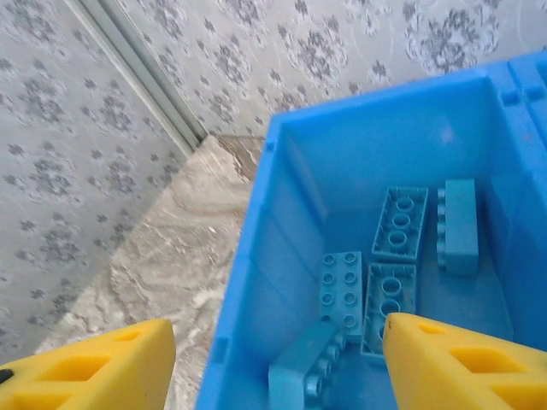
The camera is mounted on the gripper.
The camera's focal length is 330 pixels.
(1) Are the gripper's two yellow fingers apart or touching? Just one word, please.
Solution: Apart
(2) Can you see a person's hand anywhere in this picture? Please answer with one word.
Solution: No
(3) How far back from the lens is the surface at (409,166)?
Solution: Maybe 0.252 m.
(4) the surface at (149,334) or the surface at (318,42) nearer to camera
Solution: The surface at (149,334).
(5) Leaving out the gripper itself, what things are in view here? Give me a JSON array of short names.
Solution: ["blue plastic bin", "teal toy bricks", "marble-patterned surface", "floral-patterned wall covering"]
